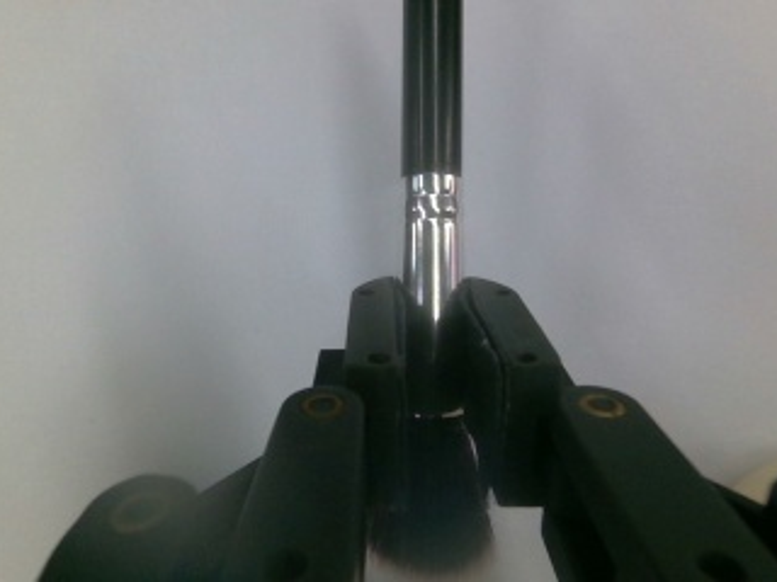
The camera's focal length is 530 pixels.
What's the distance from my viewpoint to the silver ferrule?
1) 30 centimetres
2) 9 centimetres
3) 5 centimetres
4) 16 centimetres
2
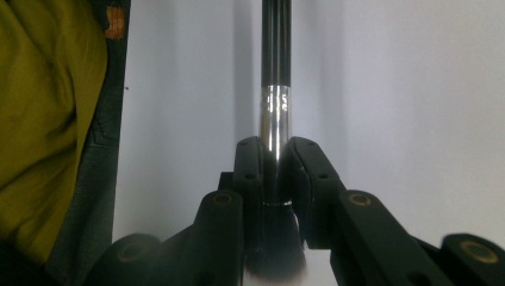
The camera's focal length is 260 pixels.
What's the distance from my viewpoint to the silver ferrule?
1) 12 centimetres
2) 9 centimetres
2
